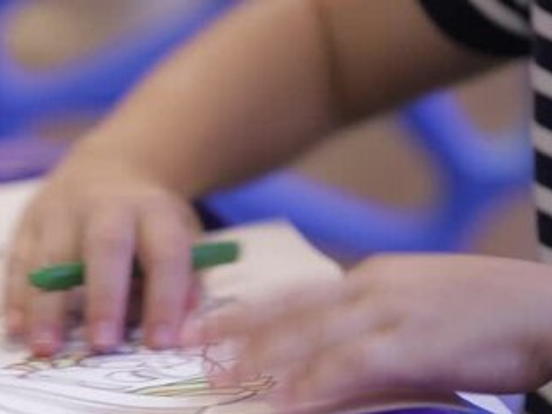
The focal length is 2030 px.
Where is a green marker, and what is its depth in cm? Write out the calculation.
Pixel: (78, 267)
Opposite edges: (30, 279), (239, 250)
Size in the image = sqrt((239 - 30)**2 + (279 - 250)**2) = 211 px
Actual size ~ 7.9 cm
Depth = focal length * actual size / size in the image = 2030 * 7.9 / 211 = 76.0 cm
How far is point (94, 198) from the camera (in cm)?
80.9
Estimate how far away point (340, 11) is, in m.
0.915
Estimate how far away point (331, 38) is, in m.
0.922
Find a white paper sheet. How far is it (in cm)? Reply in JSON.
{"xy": [109, 380], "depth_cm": 67.7}
